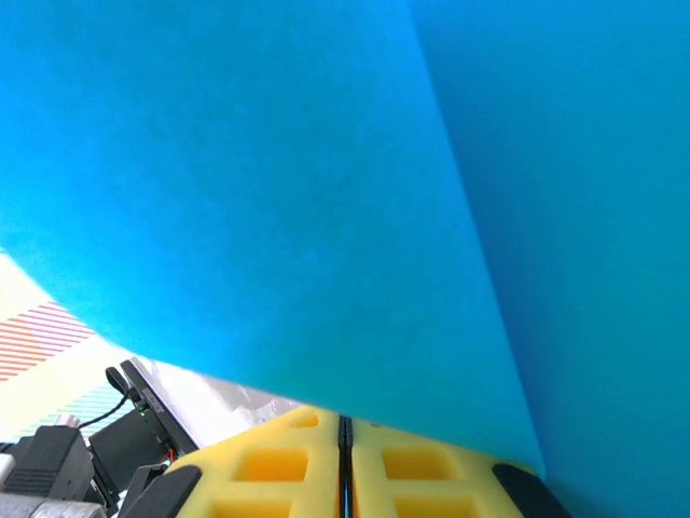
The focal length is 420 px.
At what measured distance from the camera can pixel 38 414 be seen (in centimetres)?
63.8

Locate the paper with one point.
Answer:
(270, 194)

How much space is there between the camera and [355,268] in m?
0.061

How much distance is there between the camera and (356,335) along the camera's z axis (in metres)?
0.065

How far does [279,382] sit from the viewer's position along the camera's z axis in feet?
0.227

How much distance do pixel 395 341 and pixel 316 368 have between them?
0.014 metres

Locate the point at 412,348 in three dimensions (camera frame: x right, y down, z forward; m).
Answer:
(0.011, 0.013, 0.064)

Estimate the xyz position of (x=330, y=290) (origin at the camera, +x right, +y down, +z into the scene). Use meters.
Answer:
(-0.001, 0.005, 0.063)

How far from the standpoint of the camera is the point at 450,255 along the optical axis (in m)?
0.056

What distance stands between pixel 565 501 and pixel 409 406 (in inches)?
1.00

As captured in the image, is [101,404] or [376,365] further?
[101,404]

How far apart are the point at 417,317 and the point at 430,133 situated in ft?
0.085

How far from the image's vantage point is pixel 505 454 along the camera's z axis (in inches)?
2.56

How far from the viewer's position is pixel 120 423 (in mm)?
414

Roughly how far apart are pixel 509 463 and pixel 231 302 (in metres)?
0.048

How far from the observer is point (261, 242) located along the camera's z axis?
62mm

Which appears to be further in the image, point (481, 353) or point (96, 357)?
point (96, 357)
